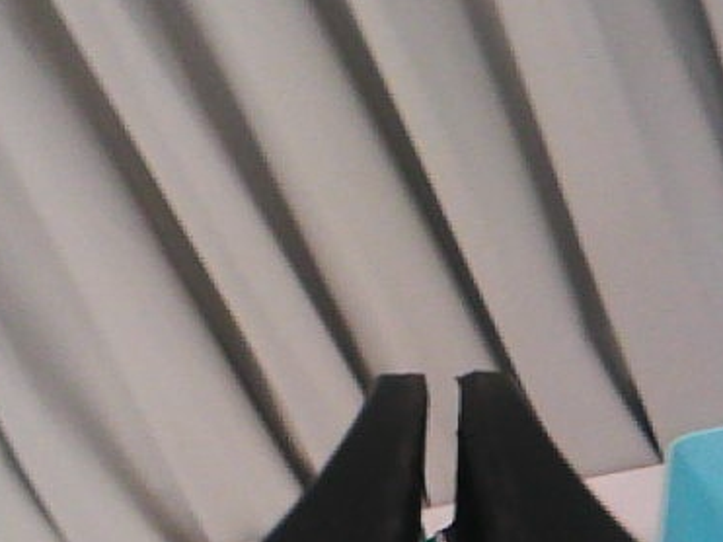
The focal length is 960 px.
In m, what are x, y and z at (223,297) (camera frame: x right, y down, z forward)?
(-0.109, 0.020, 0.777)

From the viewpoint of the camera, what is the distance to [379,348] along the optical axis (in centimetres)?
75.5

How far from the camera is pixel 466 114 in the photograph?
645 millimetres

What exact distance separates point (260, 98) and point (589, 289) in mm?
277

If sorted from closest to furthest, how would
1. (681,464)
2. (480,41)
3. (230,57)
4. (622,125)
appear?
1. (681,464)
2. (622,125)
3. (480,41)
4. (230,57)

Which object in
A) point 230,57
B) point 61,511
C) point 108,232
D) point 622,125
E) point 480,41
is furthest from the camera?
point 61,511

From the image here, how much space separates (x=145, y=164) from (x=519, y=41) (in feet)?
1.126

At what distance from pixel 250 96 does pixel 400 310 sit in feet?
0.630

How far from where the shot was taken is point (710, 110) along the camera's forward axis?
23.80 inches

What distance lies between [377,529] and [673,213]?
57.3 cm

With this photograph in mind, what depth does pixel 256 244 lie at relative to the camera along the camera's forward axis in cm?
74.4

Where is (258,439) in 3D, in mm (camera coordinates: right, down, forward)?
(-88, 144, 845)

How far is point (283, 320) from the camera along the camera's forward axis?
2.509ft

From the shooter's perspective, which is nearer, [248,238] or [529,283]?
[529,283]

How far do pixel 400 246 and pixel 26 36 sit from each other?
0.340 meters

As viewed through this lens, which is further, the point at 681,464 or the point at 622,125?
the point at 622,125

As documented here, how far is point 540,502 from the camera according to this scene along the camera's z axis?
84mm

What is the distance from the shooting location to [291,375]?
0.787m

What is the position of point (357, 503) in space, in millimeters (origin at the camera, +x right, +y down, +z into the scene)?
(0, 20, 84)

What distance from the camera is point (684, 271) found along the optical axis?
2.059ft

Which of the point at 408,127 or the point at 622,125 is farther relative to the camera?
the point at 408,127

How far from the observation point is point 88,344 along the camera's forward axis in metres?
0.888

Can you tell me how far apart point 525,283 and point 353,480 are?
59.8cm
